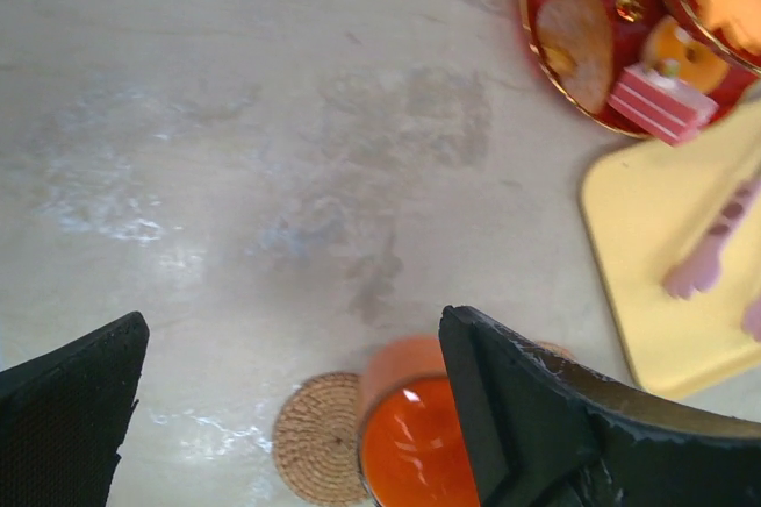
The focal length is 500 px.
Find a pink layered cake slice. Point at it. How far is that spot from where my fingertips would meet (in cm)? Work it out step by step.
Where the fingertips would meet: pixel (301, 317), depth ~ 14.8 cm
Pink layered cake slice: pixel (654, 99), depth ~ 38.1 cm
Ahead = object depth - fingertip depth = 38.1 - 14.8 = 23.3 cm
Right of the fingertips ~ 25.9 cm
Down from the fingertips ~ -12.8 cm
Total distance = sqrt(ahead**2 + right**2 + down**2) = sqrt(23.3**2 + 25.9**2 + (-12.8)**2) = 37.1 cm
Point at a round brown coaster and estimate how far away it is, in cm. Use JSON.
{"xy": [315, 457], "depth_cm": 39.5}
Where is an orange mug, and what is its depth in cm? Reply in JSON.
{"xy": [414, 465], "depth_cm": 25.2}
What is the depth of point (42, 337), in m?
0.368
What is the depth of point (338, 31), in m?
0.393
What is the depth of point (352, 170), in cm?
39.7
